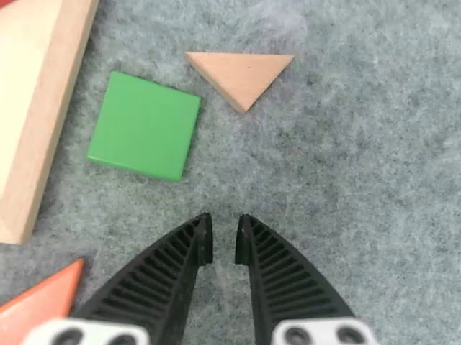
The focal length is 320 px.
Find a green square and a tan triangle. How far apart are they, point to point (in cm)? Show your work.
Green square: at (145, 126), depth ≈ 12.0 cm
Tan triangle: at (241, 76), depth ≈ 13.3 cm
Difference across the image ≈ 4.2 cm
Depth difference = 13.3 - 12.0 = 1.3 cm
Straight-line distance = sqrt(difference across the image^2 + depth difference^2) = sqrt(4.2^2 + 1.3^2) = 4.4 cm
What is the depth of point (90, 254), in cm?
12.1
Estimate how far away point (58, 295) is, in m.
0.111
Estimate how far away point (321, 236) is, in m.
0.145
